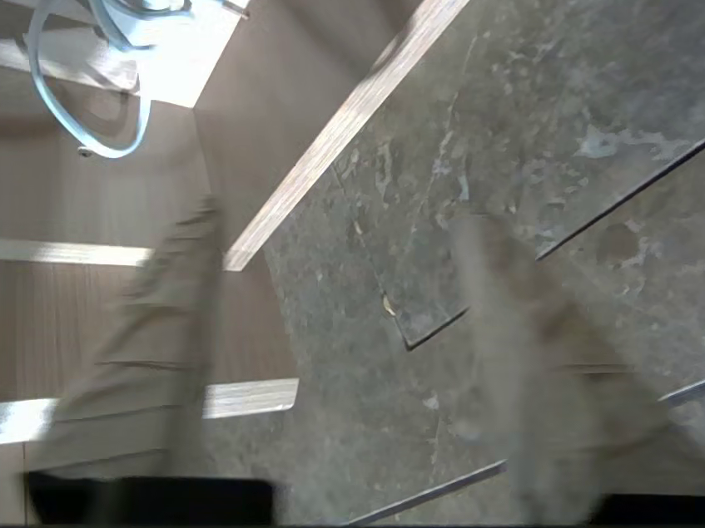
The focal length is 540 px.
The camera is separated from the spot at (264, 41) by 29.7cm.
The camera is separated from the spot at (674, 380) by 24.7cm.
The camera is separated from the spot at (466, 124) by 34.3cm.
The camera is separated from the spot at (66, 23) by 29.0cm.
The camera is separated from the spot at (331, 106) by 24.7cm.
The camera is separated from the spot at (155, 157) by 33.3cm.
